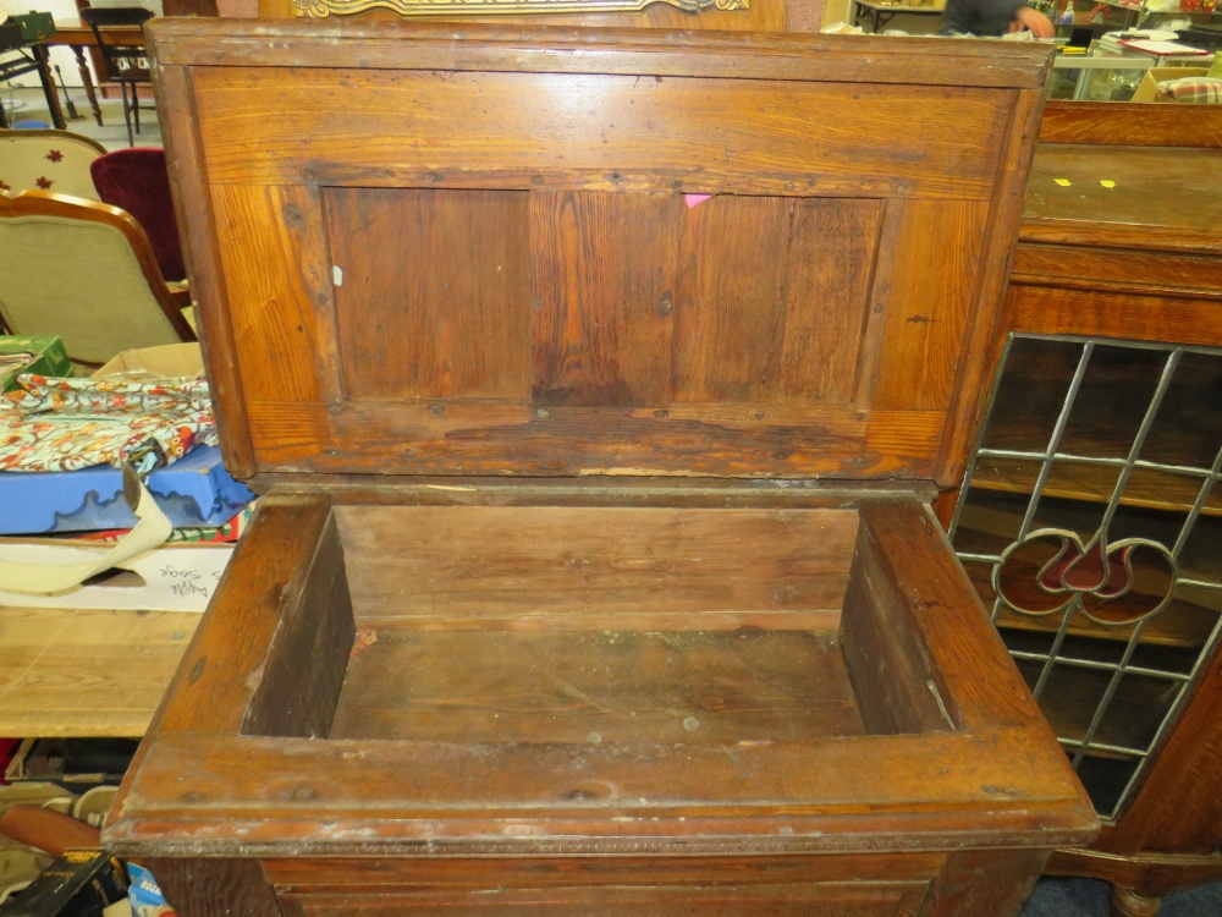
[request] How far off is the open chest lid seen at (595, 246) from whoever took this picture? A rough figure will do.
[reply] The open chest lid seen at (595, 246) has a depth from the camera of 112 cm.
